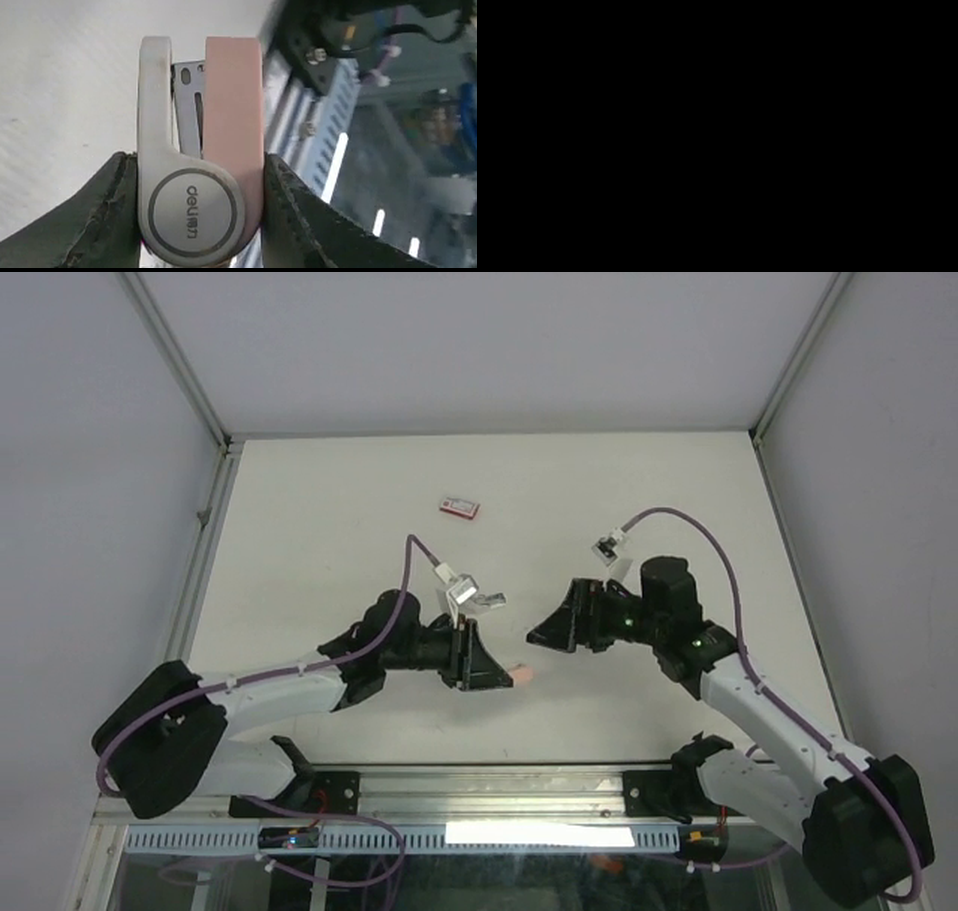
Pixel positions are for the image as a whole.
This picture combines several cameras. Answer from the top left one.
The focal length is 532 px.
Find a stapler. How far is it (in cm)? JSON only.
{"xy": [222, 107], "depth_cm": 13.7}
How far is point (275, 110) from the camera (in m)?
0.361
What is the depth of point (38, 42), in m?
0.225
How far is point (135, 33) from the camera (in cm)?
26.7
